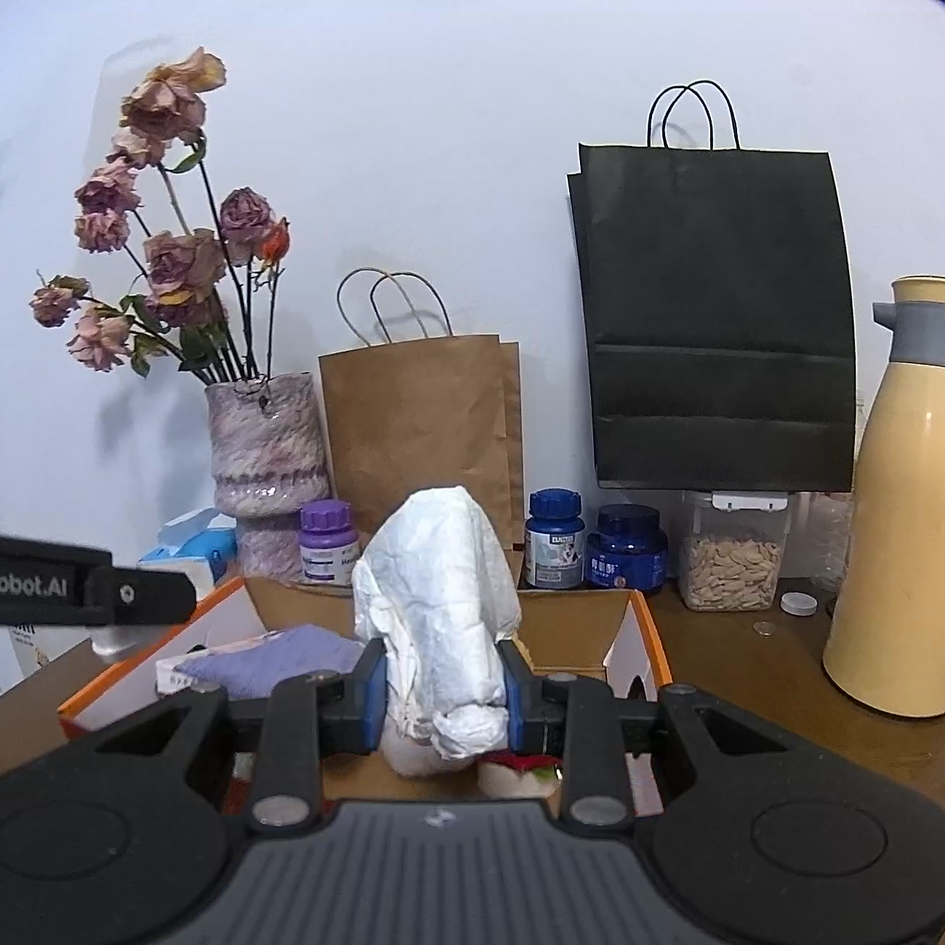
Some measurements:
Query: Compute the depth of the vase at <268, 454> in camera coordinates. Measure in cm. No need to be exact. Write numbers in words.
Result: fifty-four centimetres
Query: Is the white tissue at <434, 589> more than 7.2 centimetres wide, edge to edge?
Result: no
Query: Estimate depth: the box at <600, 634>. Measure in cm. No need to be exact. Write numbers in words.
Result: thirty-nine centimetres
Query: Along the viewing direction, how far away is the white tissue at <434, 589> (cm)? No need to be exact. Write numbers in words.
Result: thirteen centimetres
